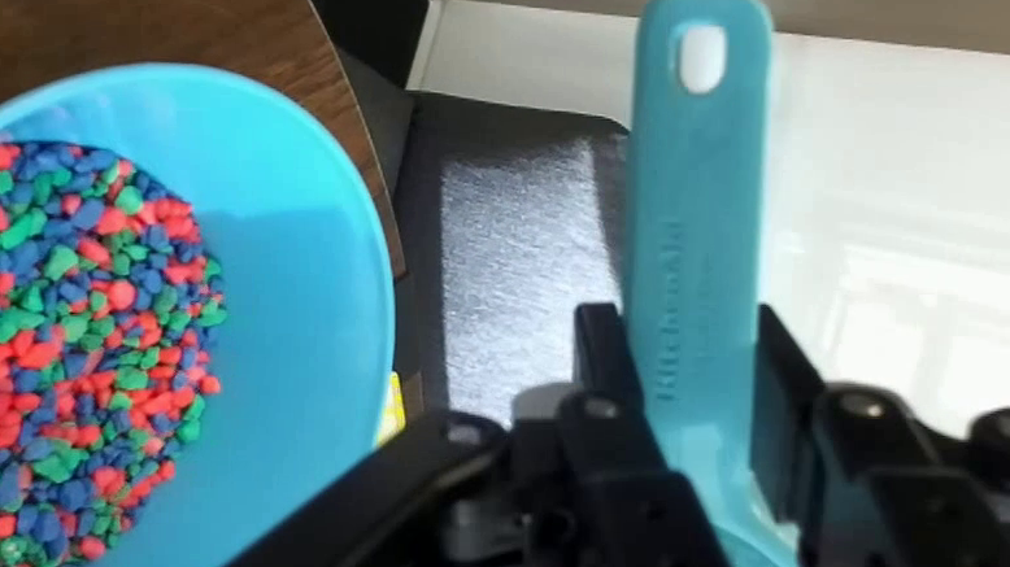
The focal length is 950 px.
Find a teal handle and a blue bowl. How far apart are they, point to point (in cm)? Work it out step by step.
Teal handle: pixel (700, 130), depth ~ 15.0 cm
Blue bowl: pixel (221, 136), depth ~ 23.9 cm
Difference across the image ~ 10.3 cm
Depth difference = 23.9 - 15.0 = 8.9 cm
Distance = sqrt(difference across the image**2 + depth difference**2) = sqrt(10.3**2 + 8.9**2) = 13.6 cm
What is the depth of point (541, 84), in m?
1.776
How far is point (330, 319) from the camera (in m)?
0.287
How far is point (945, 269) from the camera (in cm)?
123.4
